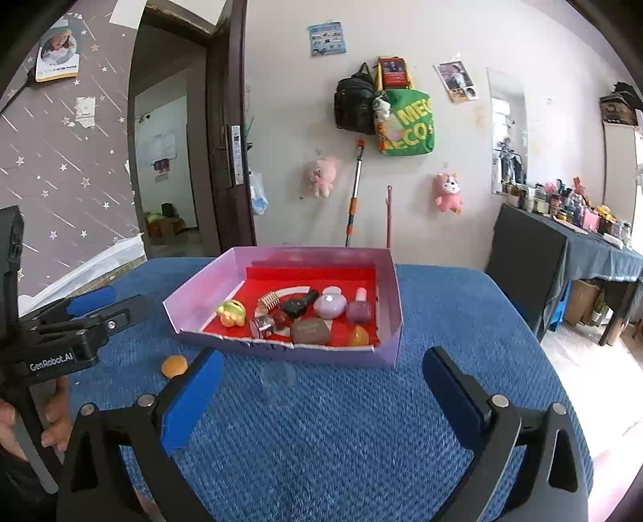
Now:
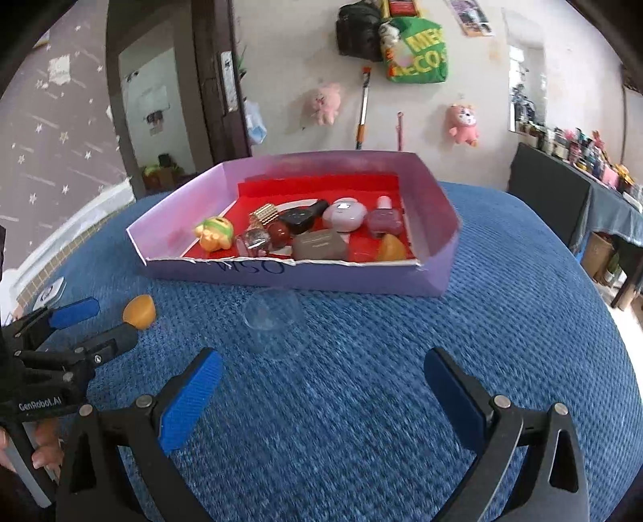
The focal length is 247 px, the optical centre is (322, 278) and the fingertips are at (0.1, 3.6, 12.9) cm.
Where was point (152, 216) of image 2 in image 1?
[181, 293]
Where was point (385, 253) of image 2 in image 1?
[354, 340]
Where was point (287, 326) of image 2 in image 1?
[287, 386]
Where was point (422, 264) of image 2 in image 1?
[376, 349]
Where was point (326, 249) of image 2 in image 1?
[315, 334]
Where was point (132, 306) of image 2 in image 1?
[169, 363]
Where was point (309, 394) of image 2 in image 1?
[300, 427]
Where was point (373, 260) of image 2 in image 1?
[345, 345]
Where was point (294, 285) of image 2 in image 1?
[292, 359]
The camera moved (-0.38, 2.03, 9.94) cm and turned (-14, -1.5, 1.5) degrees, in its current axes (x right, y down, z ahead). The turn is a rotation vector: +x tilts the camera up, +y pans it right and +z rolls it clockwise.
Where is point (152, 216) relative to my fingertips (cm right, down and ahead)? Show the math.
In image 1: (181, 293)
Lens distortion: too large to triangulate
Depth by eye ≈ 23.8 cm
Right of the camera ≈ -20.4 cm
Down from the camera ≈ -7.5 cm
Offset = (right, down, depth) - fingertips = (-20.4, -7.5, 23.8) - (0.1, 3.6, 12.9) = (-20.5, -11.1, 10.9) cm
Between the fingers? no
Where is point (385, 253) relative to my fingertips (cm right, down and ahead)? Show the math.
In image 1: (354, 340)
Lens distortion: small
Without the rotation = (354, 340) rotated by (14, 1.5, -1.5) degrees = (360, 278)
Shift in x = 360 - 385 = -25 px
Pixels from centre = 360 - 322 = 38 px
Depth = (focal length · move right - pixels from centre · move ahead) / shift = (247 · (-0.38) - 38 · 9.94) / (-25) = (-93.86 - 377.72) / (-25) = -471.58 / (-25) = 18.9 cm
Right of the camera ≈ 5.0 cm
Down from the camera ≈ -1.9 cm
Offset = (right, down, depth) - fingertips = (5.0, -1.9, 18.9) - (0.1, 3.6, 12.9) = (4.9, -5.5, 6.0) cm
Between the fingers? no
